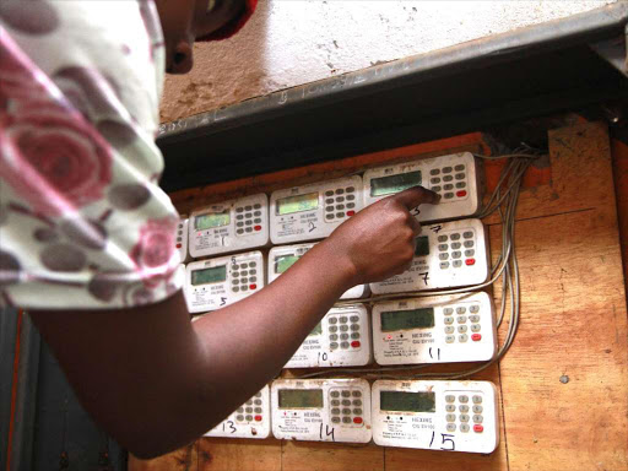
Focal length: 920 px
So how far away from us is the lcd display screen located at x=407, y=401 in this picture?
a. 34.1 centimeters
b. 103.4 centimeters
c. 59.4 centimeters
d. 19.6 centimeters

b

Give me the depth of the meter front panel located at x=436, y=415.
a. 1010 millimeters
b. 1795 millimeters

a

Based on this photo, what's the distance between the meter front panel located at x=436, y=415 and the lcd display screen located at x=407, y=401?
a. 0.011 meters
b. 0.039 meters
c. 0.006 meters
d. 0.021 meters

b

